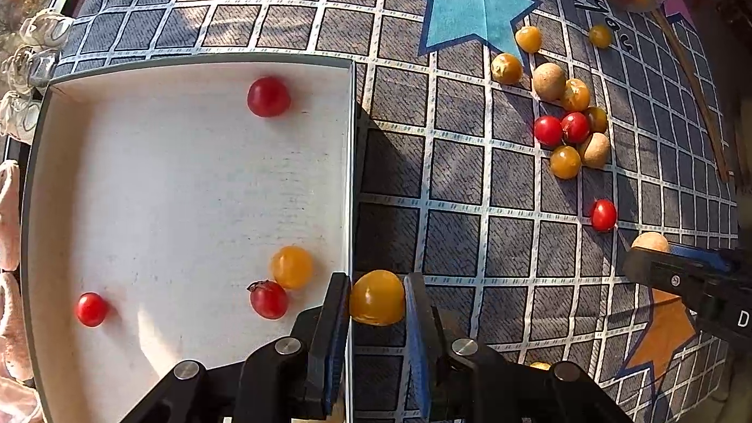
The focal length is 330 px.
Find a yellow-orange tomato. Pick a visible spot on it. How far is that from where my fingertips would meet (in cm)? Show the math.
Where the fingertips would meet: pixel (376, 283), depth ≈ 13.1 cm
Yellow-orange tomato: pixel (378, 292), depth ≈ 11.3 cm
Forward = object depth - fingertip depth = 11.3 - 13.1 = -1.8 cm
Right of the fingertips ≈ 0.1 cm
Down from the fingertips ≈ -0.1 cm
Straight-line distance = √(forward² + right² + down²) = √((-1.8)² + 0.1² + (-0.1)²) = 1.8 cm
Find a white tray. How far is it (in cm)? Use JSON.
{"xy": [162, 196], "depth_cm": 16.5}
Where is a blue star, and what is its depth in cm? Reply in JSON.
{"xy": [465, 6], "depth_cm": 21.8}
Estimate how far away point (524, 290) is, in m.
0.194
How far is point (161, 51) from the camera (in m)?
0.181
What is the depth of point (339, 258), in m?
0.177
